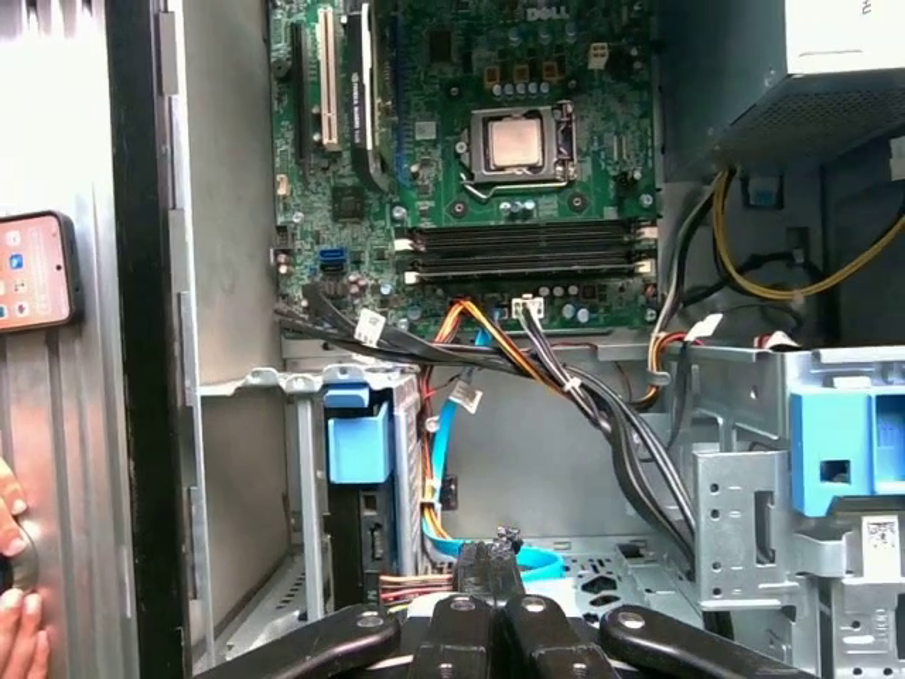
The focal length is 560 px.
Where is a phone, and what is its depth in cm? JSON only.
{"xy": [34, 268], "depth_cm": 38.0}
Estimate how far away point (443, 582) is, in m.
0.22
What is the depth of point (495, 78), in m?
0.35
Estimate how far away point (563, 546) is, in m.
0.37
